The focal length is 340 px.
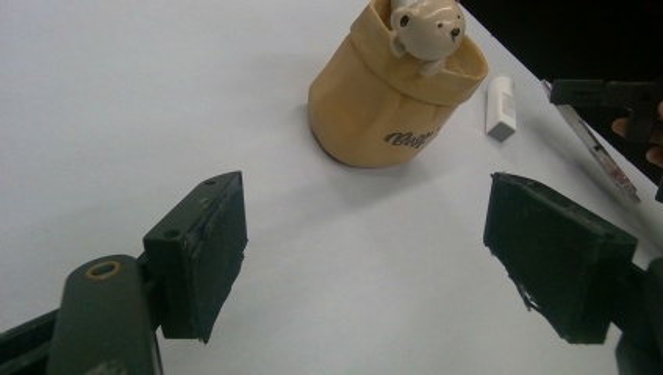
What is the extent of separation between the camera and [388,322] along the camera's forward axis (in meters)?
0.161

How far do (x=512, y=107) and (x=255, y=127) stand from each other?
253 mm

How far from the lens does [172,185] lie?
0.157m

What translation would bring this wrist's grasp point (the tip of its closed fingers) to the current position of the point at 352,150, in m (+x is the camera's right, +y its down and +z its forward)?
(0.003, -0.029, 0.082)

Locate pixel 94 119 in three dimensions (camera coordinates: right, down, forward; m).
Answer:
(-0.112, -0.032, 0.159)

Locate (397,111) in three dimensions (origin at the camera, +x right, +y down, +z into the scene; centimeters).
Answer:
(3.5, -3.9, 17.6)

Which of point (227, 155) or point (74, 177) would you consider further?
point (227, 155)

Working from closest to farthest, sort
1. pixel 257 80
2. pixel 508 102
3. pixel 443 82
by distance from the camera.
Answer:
pixel 443 82 < pixel 257 80 < pixel 508 102

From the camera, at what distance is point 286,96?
0.228 metres

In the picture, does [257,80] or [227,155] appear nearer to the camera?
[227,155]

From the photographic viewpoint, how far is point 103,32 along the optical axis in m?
0.194

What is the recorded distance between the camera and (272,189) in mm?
178

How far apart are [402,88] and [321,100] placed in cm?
5.2

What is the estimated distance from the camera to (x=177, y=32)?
22.0 cm

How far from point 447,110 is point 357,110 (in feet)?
0.168

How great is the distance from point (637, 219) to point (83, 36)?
19.19 inches

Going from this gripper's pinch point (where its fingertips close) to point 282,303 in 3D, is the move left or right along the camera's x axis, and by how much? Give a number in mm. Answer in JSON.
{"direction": "left", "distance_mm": 31}

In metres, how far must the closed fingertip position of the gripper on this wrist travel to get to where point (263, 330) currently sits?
0.066

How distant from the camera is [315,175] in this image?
0.646ft

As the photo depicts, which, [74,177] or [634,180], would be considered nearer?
[74,177]

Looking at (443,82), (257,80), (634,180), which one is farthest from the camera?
(634,180)

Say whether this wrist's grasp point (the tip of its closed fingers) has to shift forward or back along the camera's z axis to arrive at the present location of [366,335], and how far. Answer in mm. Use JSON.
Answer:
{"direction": "forward", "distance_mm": 39}

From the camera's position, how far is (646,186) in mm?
406

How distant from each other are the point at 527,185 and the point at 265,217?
0.116 metres

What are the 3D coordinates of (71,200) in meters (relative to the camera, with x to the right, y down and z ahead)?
(-0.104, 0.005, 0.134)

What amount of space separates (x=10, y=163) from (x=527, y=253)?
7.25 inches

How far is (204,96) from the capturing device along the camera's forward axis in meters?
0.197
